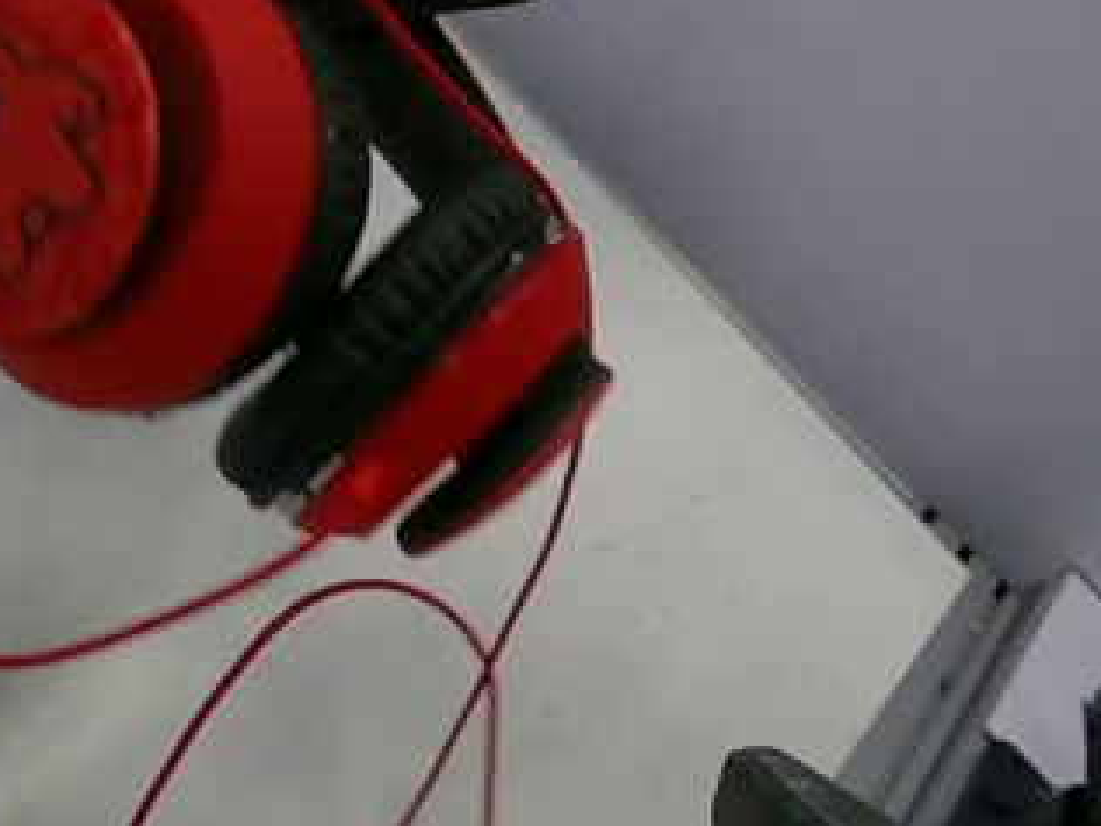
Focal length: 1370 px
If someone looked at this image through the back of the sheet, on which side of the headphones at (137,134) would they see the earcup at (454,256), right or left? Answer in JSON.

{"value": "left"}

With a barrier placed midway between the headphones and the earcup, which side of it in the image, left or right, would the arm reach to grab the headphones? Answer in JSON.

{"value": "left"}

